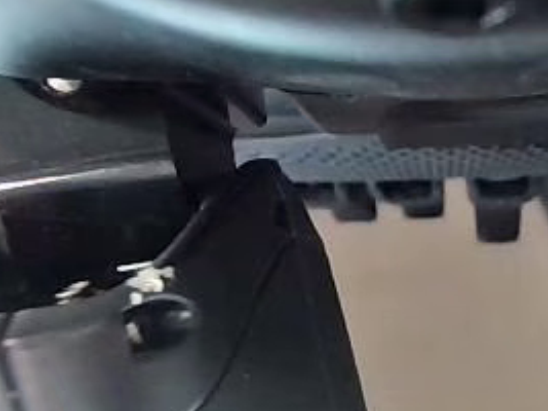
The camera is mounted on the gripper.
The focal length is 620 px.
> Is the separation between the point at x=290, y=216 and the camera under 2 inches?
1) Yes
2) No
2
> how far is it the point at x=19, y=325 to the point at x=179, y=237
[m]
0.015 metres
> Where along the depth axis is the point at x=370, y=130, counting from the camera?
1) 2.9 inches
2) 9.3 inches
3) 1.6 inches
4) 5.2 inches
1
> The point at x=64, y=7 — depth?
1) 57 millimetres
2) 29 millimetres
1
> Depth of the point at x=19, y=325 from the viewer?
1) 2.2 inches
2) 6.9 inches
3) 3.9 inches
1
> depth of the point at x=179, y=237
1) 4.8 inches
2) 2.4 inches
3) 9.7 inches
2
